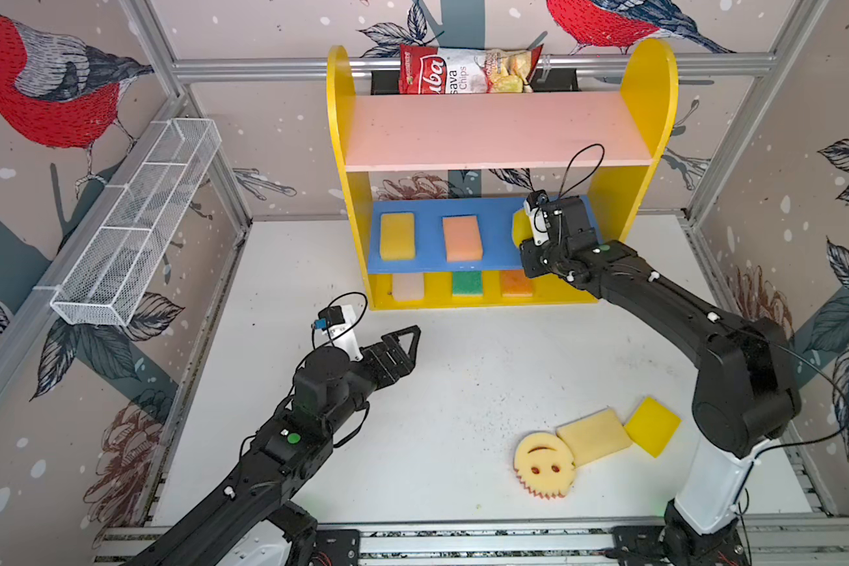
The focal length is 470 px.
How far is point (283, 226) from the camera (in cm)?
125.1
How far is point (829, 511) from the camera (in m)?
0.834
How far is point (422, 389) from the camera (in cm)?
92.7
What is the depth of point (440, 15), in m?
0.905
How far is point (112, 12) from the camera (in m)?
0.830
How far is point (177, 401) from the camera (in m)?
0.974
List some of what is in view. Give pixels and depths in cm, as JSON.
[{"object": "salmon pink sponge", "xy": [462, 236], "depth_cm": 96.7}, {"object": "yellow rectangular sponge", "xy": [397, 235], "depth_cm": 97.6}, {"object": "green scouring sponge", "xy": [466, 283], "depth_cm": 106.7}, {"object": "pale pink sponge", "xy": [407, 286], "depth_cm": 104.8}, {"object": "cream beige sponge", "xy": [596, 435], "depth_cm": 85.8}, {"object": "white wire mesh basket", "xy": [108, 280], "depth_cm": 71.7}]
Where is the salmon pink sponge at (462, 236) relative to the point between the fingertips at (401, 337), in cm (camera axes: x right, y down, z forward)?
11.0, -17.6, 17.4
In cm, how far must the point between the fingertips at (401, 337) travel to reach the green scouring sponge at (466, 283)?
30.9
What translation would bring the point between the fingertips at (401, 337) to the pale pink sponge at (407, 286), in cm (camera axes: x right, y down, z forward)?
-0.9, -6.9, 25.4
